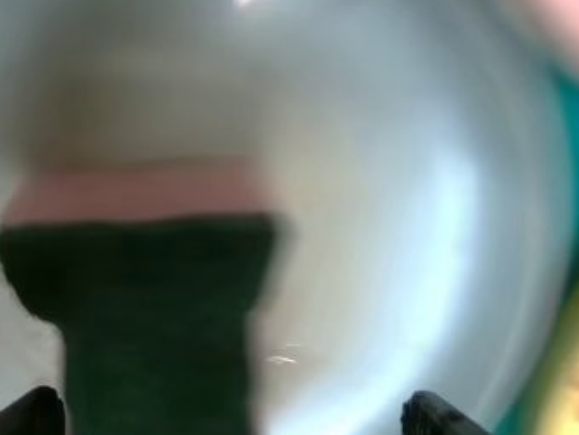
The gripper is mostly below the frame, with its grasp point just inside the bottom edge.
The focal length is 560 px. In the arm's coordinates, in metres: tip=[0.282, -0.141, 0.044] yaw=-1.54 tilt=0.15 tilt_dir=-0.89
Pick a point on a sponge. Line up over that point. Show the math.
Sponge: pixel (155, 358)
Spot straight below the gripper: (218, 362)
Gap right in the picture ≈ -0.012 m
Gap up in the picture ≈ 0.002 m
Picture right, in the arm's axes = (cos(yaw), sin(yaw)) = (cos(-1.54), sin(-1.54)) = (0.031, -1.000)
Picture up, in the arm's axes = (-sin(yaw), cos(yaw)) = (1.000, 0.031)
Move = gap right × picture right + gap up × picture up = -0.012 × (0.031, -1.000) + 0.002 × (1.000, 0.031) = (0.002, 0.012) m
Target = tip + move = (0.282, -0.141) + (0.002, 0.012) = (0.284, -0.129) m
Distance to move = √(0.002² + 0.012²) = 0.012 m
Lined up already (within 0.02 m)? 0.012 < 0.02, so yes
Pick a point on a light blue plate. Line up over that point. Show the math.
Light blue plate: pixel (403, 220)
Spot straight below the gripper: (218, 362)
Gap right in the picture ≈ 0.050 m
Gap up in the picture ≈ 0.016 m
Picture right, in the arm's axes = (cos(yaw), sin(yaw)) = (cos(-1.54), sin(-1.54)) = (0.031, -1.000)
Picture up, in the arm's axes = (-sin(yaw), cos(yaw)) = (1.000, 0.031)
Move = gap right × picture right + gap up × picture up = 0.050 × (0.031, -1.000) + 0.016 × (1.000, 0.031) = (0.018, -0.050) m
Target = tip + move = (0.282, -0.141) + (0.018, -0.050) = (0.300, -0.191) m
Distance to move = √(0.018² + (-0.050)²) = 0.053 m
Lined up already (within 0.02 m)? 0.053 ≥ 0.02, so no
